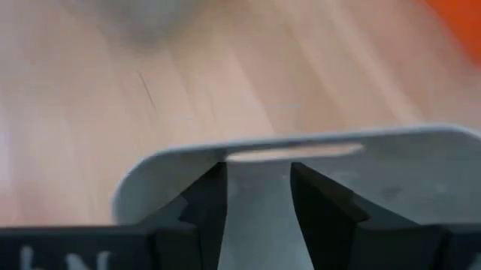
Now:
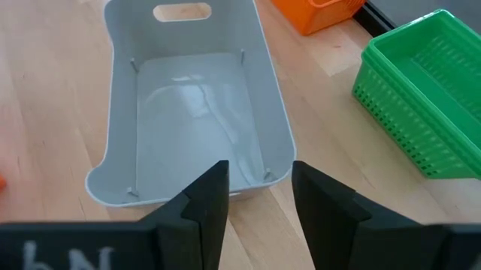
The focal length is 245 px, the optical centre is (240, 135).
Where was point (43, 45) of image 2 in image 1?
[44, 83]
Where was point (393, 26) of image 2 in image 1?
out of view
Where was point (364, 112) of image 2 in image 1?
out of view
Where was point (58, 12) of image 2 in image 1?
[65, 20]
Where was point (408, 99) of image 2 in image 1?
out of view
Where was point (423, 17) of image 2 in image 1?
out of view
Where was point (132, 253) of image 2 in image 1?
on the gripper
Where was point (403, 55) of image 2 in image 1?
out of view
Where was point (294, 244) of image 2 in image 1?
out of view
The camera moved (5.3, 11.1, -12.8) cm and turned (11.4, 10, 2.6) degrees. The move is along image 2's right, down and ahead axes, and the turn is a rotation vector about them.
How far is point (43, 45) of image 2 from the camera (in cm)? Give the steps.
Same point in image 1: (44, 83)
Lens distortion: small
With the camera's turn undone = (44, 83) rotated by (-11.4, -10, -2.6) degrees = (-34, 139)
Shift in y = 139 - 45 = 94 px
Pixels from centre = 139 - 135 = 4 px
Depth = (focal length * move down - pixels from centre * move ahead) / shift = (245 * 11.1 - 4 * (-12.8)) / 94 = (2719.5 - (-51.2)) / 94 = 2770.7 / 94 = 29.5 cm
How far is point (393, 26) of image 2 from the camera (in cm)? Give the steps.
Same point in image 1: out of view, so can't triangulate
Estimated depth ~ 31.0 cm
